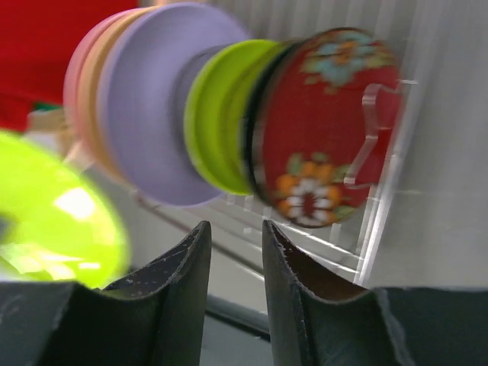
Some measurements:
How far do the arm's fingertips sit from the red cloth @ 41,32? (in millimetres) 415
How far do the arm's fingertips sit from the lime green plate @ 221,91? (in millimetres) 156
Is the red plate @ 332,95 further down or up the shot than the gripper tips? up
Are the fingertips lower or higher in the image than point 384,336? higher
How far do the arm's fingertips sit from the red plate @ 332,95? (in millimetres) 134
